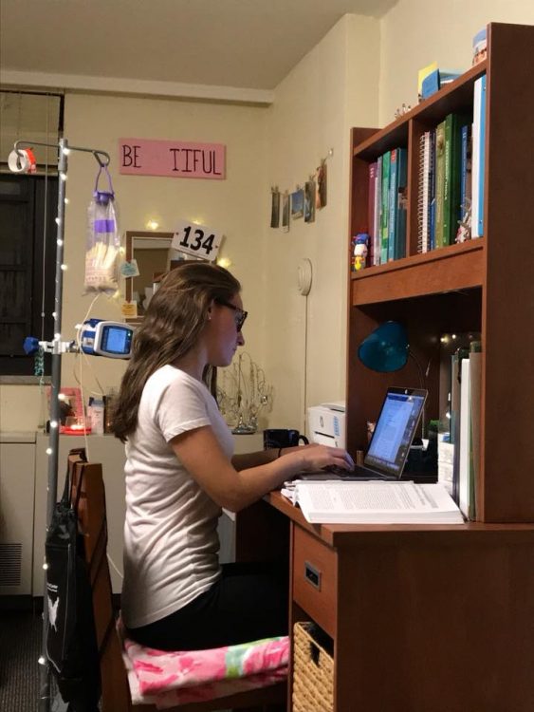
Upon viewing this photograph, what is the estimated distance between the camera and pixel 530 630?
4.58 feet

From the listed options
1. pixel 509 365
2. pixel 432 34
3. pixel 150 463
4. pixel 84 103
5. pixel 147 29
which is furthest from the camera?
pixel 84 103

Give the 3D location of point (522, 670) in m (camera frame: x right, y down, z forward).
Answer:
(0.44, 0.54, 1.39)

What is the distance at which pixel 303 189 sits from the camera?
141 inches

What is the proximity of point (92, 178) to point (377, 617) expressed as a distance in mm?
3112

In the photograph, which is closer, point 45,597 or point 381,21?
point 45,597

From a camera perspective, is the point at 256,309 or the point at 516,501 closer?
the point at 516,501

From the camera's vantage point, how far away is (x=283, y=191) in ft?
12.7

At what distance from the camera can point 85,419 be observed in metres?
3.72

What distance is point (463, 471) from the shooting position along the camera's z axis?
4.88ft

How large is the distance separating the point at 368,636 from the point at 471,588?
0.64ft

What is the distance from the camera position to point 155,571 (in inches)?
66.4

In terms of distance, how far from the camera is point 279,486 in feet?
5.66

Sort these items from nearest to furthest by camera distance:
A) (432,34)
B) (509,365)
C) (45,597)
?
(509,365), (45,597), (432,34)

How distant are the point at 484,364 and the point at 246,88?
296cm

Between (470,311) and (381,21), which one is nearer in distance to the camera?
(470,311)

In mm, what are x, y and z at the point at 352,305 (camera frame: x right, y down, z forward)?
(222, -132, 2105)

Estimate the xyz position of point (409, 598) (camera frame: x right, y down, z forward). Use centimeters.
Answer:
(24, 41, 137)

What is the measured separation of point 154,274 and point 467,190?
2.55m

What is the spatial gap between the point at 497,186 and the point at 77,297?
9.48 ft

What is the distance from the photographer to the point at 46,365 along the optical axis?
158 inches

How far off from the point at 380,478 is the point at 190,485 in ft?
1.33

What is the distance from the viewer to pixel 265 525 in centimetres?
224
